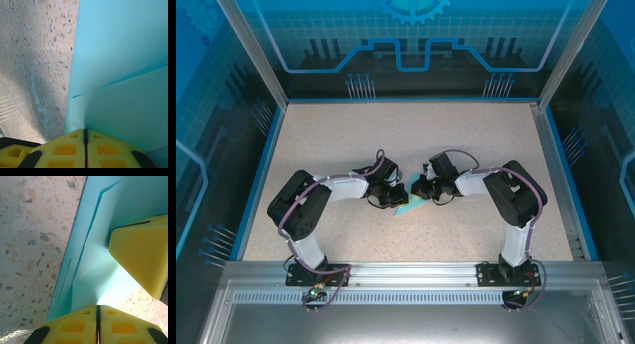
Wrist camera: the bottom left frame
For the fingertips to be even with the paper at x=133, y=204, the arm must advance 28 millimetres.
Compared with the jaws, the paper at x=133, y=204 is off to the right.
